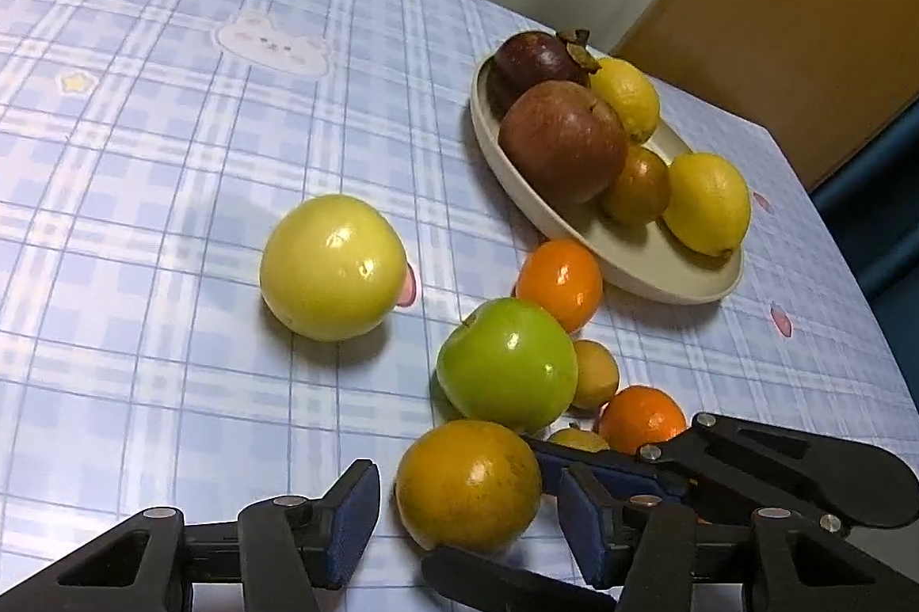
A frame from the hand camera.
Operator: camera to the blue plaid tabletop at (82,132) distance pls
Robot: 7.3 inches
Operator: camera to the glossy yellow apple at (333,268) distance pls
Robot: 6.5 inches
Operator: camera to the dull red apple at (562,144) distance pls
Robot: 9.7 inches
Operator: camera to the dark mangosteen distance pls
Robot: 11.2 inches
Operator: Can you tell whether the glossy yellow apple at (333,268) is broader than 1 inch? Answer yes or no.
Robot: yes
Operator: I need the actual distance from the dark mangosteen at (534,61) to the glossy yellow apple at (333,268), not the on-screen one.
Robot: 7.3 inches
